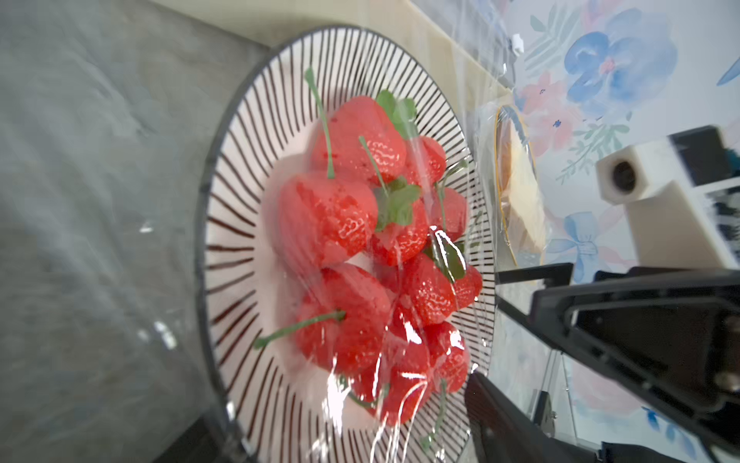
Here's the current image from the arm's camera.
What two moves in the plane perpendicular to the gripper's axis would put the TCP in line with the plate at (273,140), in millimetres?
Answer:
34 mm left, 74 mm up
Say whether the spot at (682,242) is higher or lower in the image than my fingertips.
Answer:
higher
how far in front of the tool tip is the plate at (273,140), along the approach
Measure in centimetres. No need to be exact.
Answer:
4 cm
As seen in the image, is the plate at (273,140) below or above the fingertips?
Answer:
above
